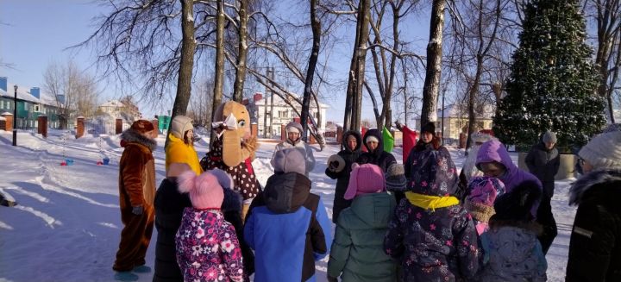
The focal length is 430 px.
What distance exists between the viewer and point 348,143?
588cm

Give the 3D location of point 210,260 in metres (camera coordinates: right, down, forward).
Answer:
(-0.69, 0.83, 2.98)

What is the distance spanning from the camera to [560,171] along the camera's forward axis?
13.6m

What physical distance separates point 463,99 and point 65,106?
54082mm

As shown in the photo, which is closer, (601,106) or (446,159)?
(446,159)

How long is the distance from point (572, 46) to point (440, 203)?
55.1ft

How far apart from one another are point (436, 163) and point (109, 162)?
54.2 ft

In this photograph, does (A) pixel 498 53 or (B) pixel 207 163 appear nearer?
(B) pixel 207 163

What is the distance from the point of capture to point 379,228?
3254 millimetres

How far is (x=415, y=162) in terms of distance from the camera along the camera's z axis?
302cm

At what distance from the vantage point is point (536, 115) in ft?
53.7

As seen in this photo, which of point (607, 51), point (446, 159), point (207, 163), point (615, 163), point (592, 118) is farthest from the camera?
point (607, 51)

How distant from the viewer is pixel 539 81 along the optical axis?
54.4 feet

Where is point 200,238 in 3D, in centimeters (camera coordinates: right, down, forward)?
(-75, 67, 294)

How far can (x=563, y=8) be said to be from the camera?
646 inches

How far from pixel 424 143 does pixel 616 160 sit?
153 inches

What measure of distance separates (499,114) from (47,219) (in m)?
16.2

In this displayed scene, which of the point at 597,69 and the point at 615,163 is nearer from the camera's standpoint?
the point at 615,163

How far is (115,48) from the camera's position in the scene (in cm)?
1234

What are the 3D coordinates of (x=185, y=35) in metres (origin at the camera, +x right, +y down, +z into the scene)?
(-2.81, -2.37, 9.67)

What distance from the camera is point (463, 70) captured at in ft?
39.8

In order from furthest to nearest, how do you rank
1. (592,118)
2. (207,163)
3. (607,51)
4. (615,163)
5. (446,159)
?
(607,51) > (592,118) > (207,163) > (446,159) > (615,163)

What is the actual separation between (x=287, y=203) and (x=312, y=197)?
0.26 meters
